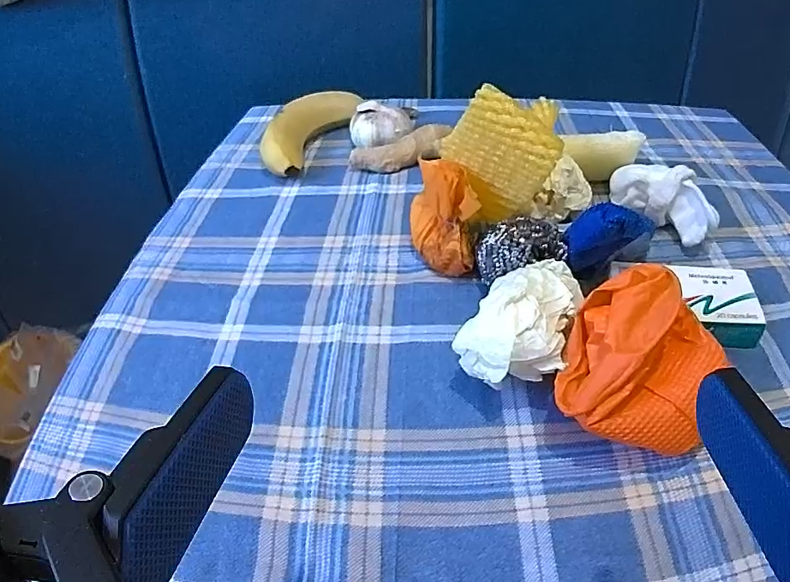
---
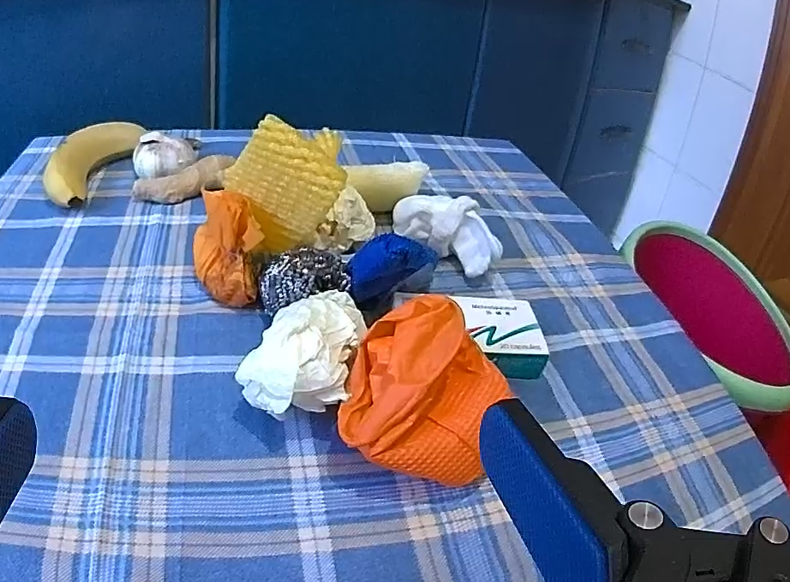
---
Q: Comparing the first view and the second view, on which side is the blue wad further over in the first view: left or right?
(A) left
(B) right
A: B
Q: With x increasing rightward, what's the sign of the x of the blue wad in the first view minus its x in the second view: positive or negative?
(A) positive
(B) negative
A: A
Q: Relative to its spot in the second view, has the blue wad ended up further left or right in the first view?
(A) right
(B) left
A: A
